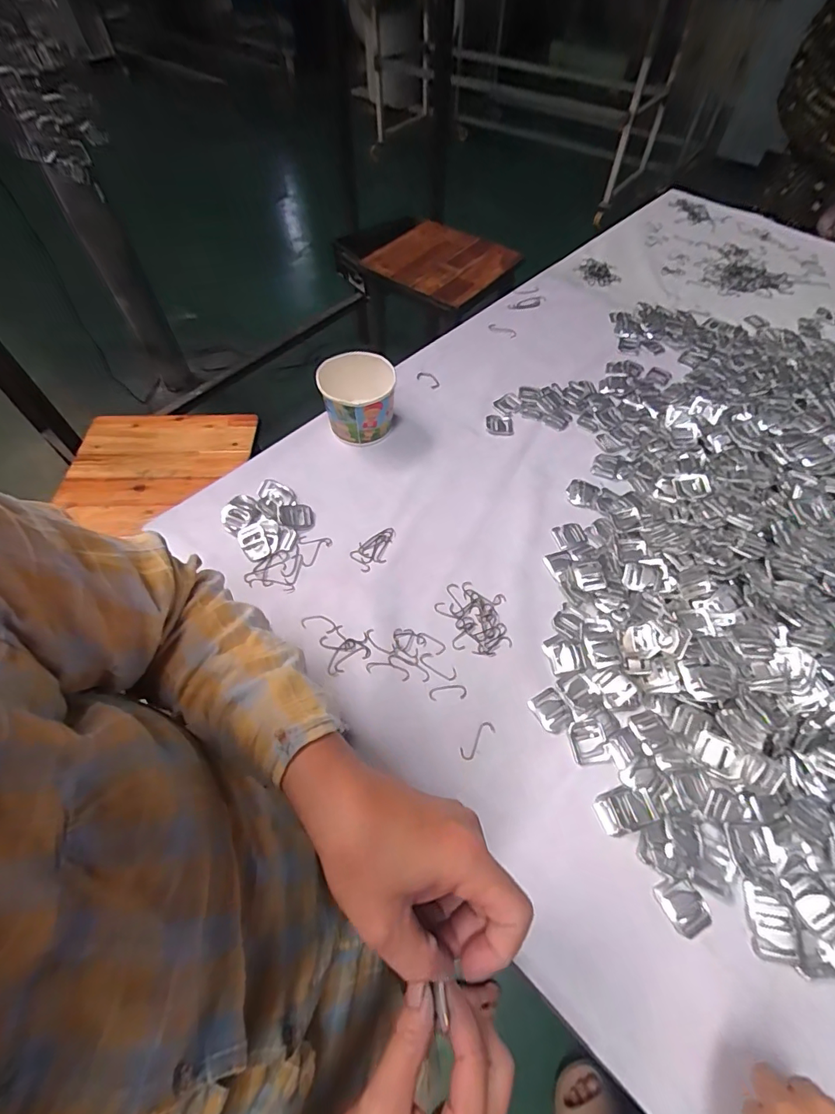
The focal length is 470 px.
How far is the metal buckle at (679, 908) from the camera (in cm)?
35.2
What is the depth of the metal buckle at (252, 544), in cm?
50.8
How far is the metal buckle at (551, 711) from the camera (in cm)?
42.3
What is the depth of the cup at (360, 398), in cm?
58.5
